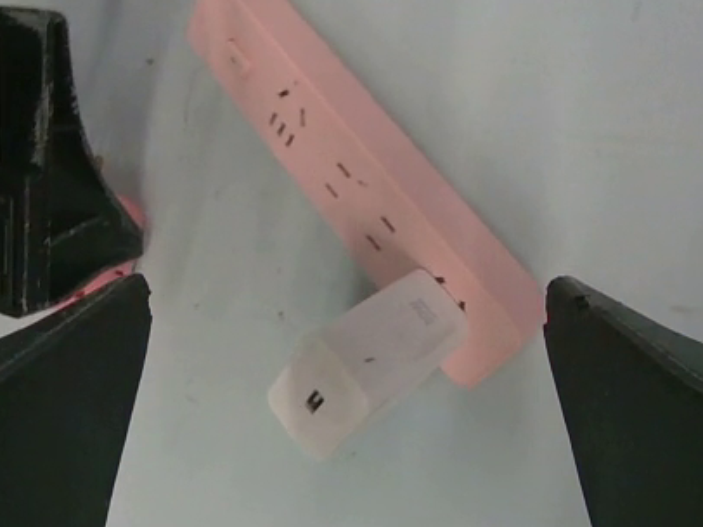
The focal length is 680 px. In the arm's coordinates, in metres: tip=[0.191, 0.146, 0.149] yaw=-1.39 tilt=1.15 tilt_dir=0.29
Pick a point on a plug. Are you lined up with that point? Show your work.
Plug: at (367, 359)
Spot straight below the gripper: (405, 326)
Error right in the picture ~ -0.010 m
Error up in the picture ~ -0.011 m
Picture right, in the arm's axes = (cos(yaw), sin(yaw)) = (cos(-1.39), sin(-1.39)) = (0.180, -0.984)
Picture up, in the arm's axes = (-sin(yaw), cos(yaw)) = (0.984, 0.180)
Move = error right * picture right + error up * picture up = -0.010 * (0.180, -0.984) + (-0.011) * (0.984, 0.180) = (-0.013, 0.008) m
New position = tip + move = (0.191, 0.146) + (-0.013, 0.008) = (0.178, 0.154) m
Length of the move = sqrt((-0.013)**2 + 0.008**2) = 0.015 m
Lined up (within 0.02 m)? 0.015 < 0.02, so yes
